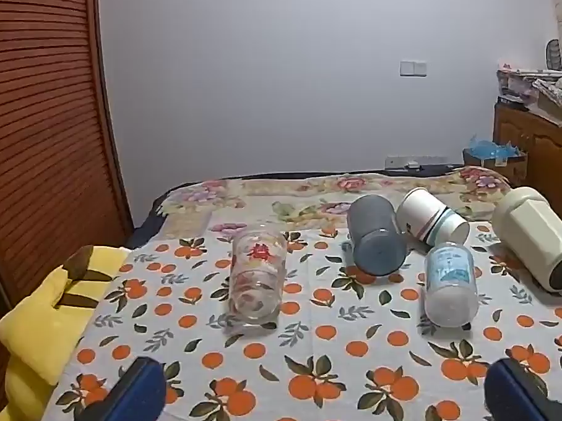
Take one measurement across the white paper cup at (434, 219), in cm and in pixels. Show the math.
Physical size ≈ 5.9 cm
Endpoints: (419, 240), (445, 205)
Size in pixels = √((445 − 419)² + (240 − 205)²) = 44 px
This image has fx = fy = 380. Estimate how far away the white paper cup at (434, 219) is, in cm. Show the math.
Distance = focal length × physical size / size in pixels = 380 × 5.9 / 44 = 51.0 cm
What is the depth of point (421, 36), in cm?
200.3
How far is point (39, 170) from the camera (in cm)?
74.1
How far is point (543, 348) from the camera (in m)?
0.337
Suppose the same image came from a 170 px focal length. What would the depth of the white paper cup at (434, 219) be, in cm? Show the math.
Distance = focal length × physical size / size in pixels = 170 × 5.9 / 44 = 22.8 cm
